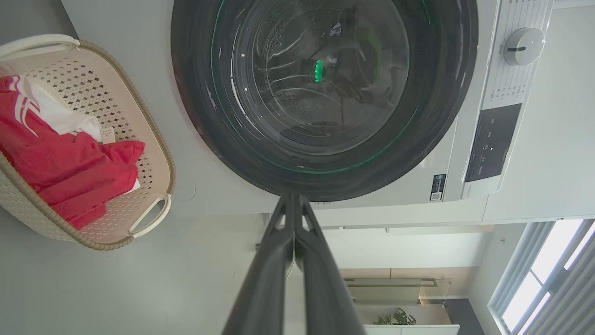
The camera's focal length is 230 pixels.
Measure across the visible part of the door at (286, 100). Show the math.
Actual span: about 43.0 cm
Opposite edges: (182, 100), (463, 100)
Span in pixels = 463 - 182 = 281 px
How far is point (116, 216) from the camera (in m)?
0.362
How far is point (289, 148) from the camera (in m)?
0.439
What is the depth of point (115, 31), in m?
0.362
